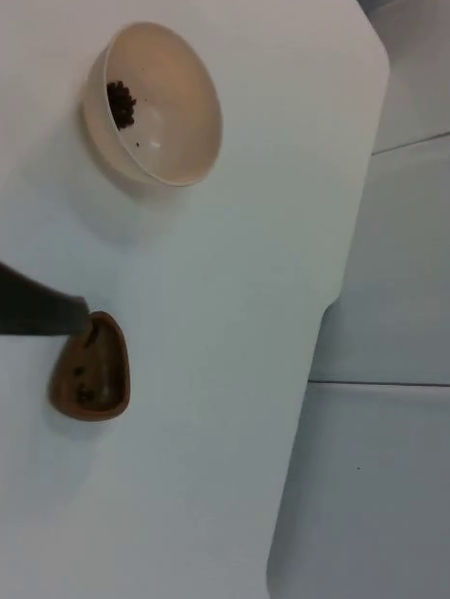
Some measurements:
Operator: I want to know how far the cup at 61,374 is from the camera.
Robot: 0.483 meters
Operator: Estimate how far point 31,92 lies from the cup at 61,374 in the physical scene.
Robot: 0.243 meters
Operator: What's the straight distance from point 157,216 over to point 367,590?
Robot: 0.453 meters
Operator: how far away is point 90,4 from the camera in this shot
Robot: 0.558 meters
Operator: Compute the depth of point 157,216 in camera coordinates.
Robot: 0.604 meters
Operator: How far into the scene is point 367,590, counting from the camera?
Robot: 0.637 meters
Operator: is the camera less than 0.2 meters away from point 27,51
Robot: No
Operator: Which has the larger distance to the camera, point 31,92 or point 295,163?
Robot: Point 295,163
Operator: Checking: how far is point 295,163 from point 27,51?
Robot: 0.405 meters
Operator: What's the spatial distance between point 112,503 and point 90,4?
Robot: 0.467 meters
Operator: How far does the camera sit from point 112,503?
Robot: 0.536 meters
